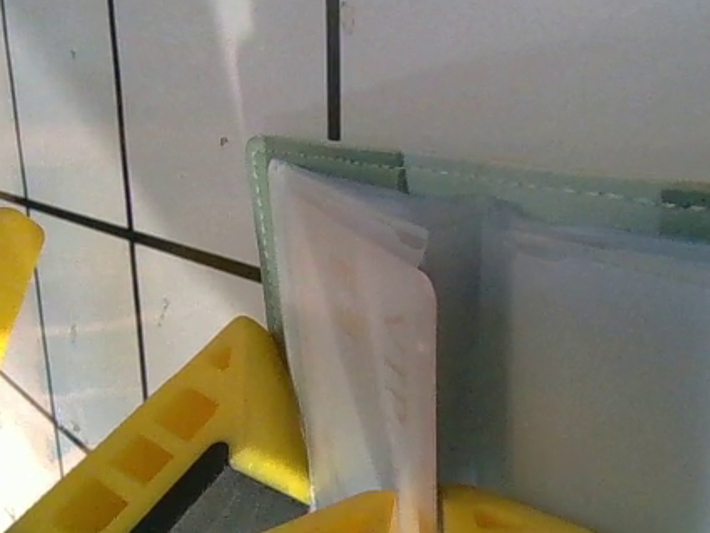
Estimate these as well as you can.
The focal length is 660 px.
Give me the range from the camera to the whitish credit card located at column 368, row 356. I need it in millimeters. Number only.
105
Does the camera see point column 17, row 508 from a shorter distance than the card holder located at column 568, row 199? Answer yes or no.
No.
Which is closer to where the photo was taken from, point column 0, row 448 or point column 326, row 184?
point column 326, row 184
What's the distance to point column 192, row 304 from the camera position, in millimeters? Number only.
190
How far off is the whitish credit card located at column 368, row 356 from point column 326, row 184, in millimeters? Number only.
29
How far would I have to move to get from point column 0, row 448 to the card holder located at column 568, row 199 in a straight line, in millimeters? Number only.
407
